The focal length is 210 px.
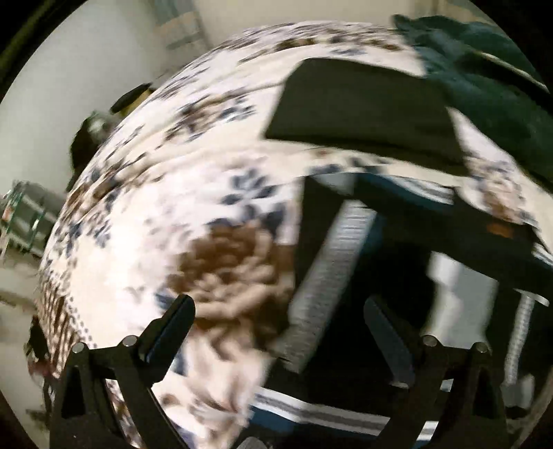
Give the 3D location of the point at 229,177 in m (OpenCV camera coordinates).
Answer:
(-0.061, -0.075, 0.260)

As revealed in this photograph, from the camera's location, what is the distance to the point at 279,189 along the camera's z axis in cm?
23.7

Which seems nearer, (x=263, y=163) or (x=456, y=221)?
(x=456, y=221)

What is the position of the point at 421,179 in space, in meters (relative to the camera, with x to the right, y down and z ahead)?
(0.174, -0.068, 0.204)

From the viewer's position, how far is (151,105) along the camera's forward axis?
466 mm

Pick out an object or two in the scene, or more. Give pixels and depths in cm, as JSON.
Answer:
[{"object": "folded black cloth", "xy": [363, 103], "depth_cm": 23.8}, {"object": "striped garment", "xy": [331, 262], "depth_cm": 18.7}]

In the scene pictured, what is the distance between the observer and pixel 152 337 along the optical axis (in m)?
0.069

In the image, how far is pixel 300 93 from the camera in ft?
0.918

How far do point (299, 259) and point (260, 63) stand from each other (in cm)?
49.9

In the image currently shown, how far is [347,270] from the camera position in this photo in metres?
0.179

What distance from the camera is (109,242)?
0.267 metres

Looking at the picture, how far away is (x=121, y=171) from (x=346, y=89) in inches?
17.51

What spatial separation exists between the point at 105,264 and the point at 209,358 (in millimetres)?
234

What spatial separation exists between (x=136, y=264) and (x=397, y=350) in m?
0.293

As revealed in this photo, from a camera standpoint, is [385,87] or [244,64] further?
[244,64]

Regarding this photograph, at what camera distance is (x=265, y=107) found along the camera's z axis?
1.000ft

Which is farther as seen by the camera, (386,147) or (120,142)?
(120,142)

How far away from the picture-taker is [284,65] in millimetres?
362
